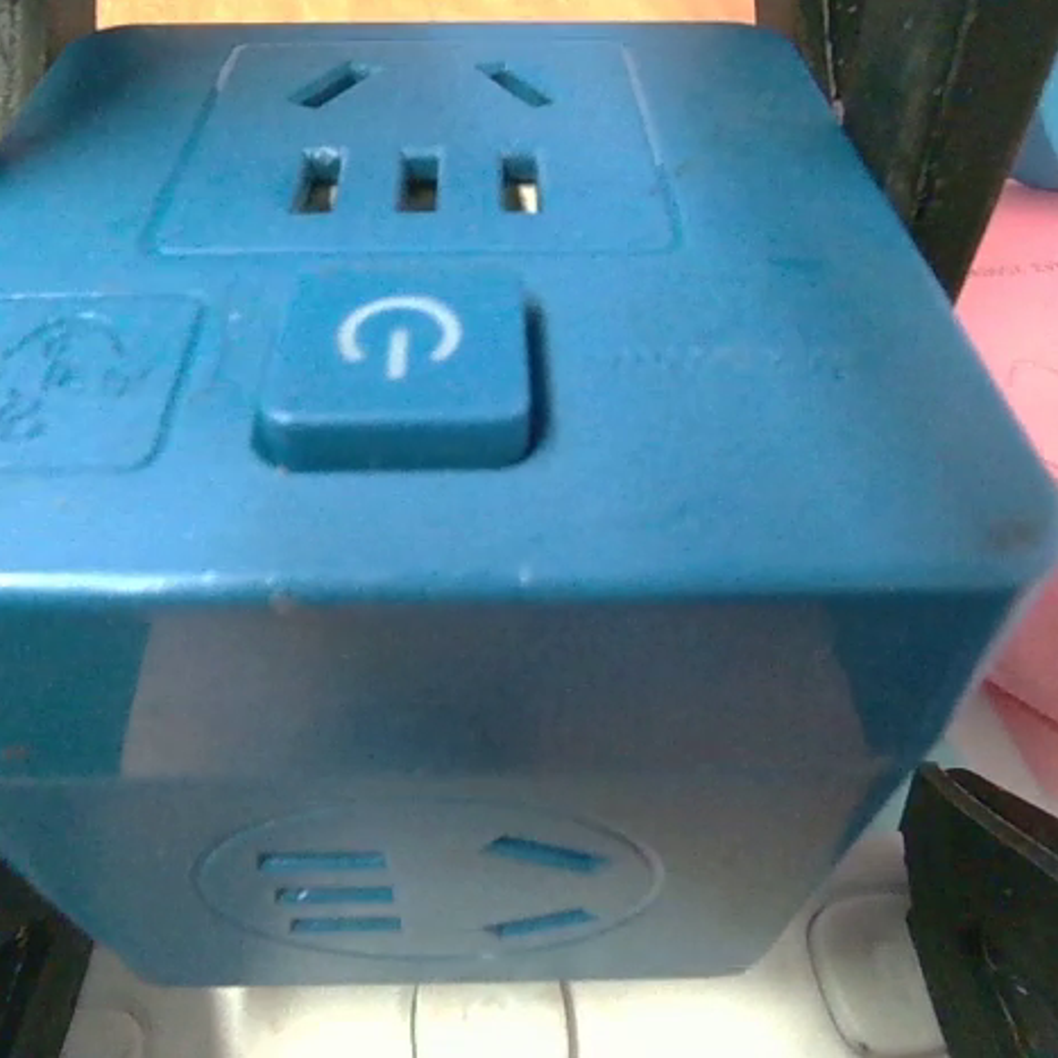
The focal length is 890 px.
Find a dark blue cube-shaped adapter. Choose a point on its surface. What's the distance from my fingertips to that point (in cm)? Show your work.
Where the fingertips would meet: pixel (500, 823), depth ≈ 9.5 cm
Dark blue cube-shaped adapter: pixel (417, 497), depth ≈ 3.7 cm
Forward = object depth - fingertip depth = 3.7 - 9.5 = -5.8 cm
Right of the fingertips ≈ -0.4 cm
Down from the fingertips ≈ -3.4 cm
Straight-line distance = sqrt(forward^2 + right^2 + down^2) = sqrt((-5.8)^2 + (-0.4)^2 + (-3.4)^2) = 6.7 cm
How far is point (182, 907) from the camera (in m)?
0.06
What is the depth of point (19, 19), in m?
0.07
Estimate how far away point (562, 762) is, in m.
0.04
